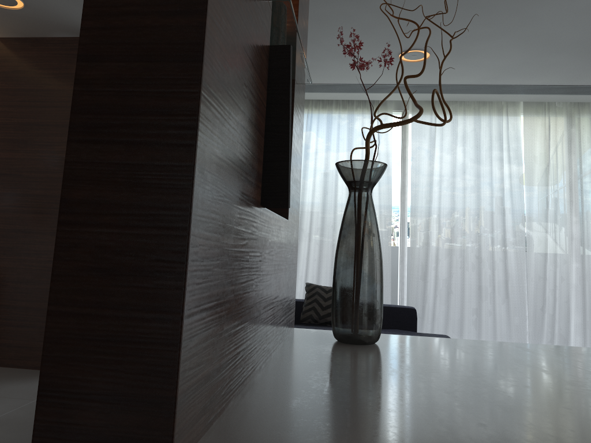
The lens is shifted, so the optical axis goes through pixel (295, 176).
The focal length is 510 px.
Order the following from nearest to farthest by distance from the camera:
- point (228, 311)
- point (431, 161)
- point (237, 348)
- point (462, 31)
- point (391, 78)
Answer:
point (228, 311) < point (237, 348) < point (462, 31) < point (391, 78) < point (431, 161)

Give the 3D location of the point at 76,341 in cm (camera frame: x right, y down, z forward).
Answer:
(-17, 12, 38)

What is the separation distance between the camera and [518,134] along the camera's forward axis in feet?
16.9

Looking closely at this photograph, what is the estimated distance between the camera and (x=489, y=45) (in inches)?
152

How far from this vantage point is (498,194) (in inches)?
201

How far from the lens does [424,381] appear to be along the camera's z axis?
0.67m

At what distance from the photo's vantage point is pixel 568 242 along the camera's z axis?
4.93 m

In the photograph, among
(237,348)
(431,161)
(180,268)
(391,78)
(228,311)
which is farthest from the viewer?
(431,161)

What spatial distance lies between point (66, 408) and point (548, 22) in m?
3.82

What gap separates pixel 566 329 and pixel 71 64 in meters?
4.99

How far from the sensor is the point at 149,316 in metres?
0.38

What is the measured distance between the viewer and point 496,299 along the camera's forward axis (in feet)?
16.2

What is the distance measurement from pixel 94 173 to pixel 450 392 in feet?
1.61

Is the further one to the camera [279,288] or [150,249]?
[279,288]

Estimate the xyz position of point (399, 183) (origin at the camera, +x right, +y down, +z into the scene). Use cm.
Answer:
(110, 8, 539)

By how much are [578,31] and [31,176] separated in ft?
13.6

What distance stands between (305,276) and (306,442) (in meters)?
4.87

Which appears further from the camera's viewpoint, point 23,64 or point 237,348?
point 23,64

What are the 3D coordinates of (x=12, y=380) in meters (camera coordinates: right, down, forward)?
(-1.87, 1.36, 3.37)

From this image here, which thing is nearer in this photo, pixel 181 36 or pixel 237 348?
pixel 181 36

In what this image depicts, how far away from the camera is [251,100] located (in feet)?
1.95

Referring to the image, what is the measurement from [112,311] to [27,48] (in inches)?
173

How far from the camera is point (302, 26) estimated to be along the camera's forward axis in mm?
1070
